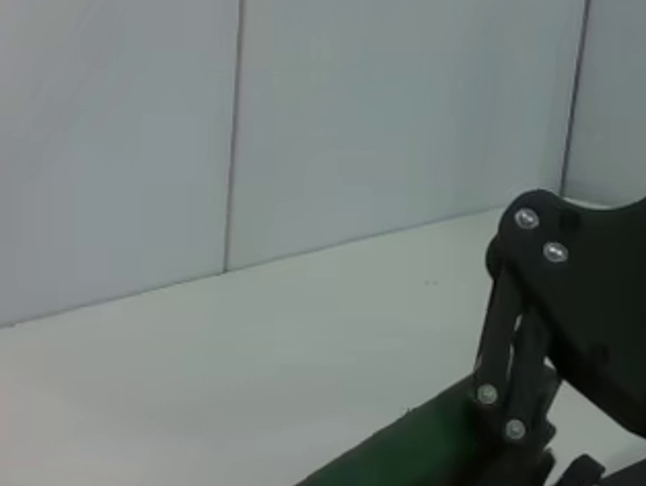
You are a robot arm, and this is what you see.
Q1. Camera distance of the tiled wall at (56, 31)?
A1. Roughly 0.532 m.

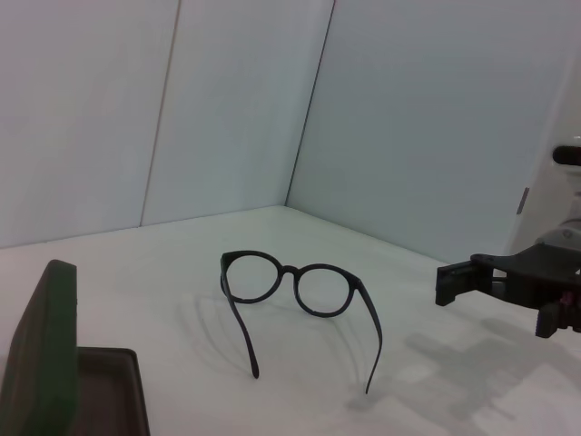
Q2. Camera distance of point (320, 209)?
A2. Roughly 1.006 m.

